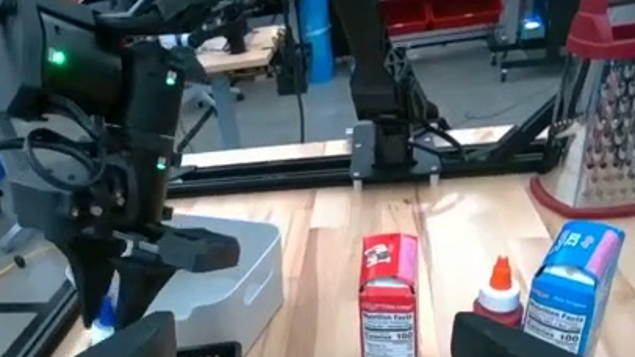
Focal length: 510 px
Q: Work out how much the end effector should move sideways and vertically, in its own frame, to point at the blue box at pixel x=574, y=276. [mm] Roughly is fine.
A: Right by 178 millimeters / down by 67 millimeters
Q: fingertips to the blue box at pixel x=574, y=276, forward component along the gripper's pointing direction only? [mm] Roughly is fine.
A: About 193 millimeters
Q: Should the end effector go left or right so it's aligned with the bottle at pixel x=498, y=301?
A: Right
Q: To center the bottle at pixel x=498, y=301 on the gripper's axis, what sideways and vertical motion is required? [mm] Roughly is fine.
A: Right by 150 millimeters / down by 101 millimeters
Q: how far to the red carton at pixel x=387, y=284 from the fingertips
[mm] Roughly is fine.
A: About 239 millimeters
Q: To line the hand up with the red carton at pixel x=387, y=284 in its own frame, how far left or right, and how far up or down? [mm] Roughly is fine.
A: Right by 66 millimeters / down by 82 millimeters
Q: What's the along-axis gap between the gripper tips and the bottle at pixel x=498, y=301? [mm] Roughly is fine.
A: About 228 millimeters
